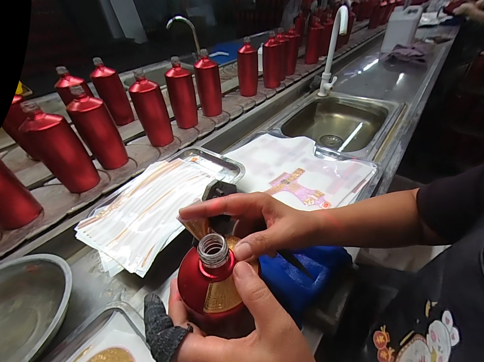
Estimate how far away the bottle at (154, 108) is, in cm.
63.0
